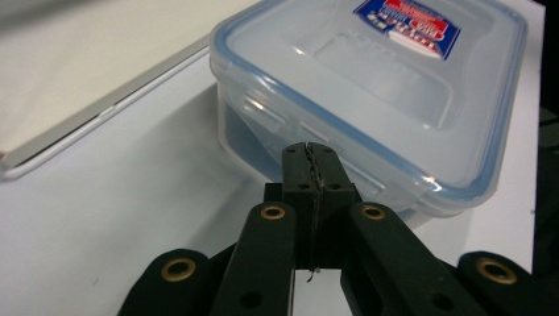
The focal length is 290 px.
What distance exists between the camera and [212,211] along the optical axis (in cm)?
14.6

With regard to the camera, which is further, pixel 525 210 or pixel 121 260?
pixel 525 210

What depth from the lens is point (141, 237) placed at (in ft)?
0.432

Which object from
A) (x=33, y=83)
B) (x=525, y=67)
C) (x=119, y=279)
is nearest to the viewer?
(x=119, y=279)

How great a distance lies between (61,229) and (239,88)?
0.333 feet

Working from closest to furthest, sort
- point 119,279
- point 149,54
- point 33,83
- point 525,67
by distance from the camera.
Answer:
point 119,279, point 33,83, point 149,54, point 525,67

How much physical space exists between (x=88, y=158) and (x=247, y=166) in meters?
0.083

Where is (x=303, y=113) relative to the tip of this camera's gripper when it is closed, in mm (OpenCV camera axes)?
(-1, -24, -6)

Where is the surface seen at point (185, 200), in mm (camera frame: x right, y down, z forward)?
(-48, 22, 146)

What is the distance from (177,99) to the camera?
182 mm

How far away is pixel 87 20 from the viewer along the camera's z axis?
0.187 m

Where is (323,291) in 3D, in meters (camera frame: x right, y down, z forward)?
(0.021, 0.063, 0.133)

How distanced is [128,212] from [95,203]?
1.6cm

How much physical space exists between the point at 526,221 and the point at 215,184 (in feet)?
0.639

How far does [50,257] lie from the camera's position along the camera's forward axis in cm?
12.0

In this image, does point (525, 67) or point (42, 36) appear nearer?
point (42, 36)

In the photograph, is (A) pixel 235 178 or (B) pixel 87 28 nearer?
(A) pixel 235 178

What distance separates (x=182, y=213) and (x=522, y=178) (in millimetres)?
230

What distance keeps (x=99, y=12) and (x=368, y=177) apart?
8.19 inches

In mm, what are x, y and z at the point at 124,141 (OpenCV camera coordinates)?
(-86, -9, 158)

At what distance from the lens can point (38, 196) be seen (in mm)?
133

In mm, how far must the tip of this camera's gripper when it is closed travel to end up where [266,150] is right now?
34

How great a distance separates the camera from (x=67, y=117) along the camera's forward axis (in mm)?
145

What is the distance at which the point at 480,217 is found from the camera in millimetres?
175

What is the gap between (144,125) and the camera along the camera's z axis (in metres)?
0.166

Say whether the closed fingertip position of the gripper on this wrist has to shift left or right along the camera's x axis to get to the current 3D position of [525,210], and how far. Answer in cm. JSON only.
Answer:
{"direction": "right", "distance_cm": 15.1}

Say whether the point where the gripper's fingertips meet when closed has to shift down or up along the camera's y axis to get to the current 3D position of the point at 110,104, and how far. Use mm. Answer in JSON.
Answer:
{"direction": "up", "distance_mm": 38}
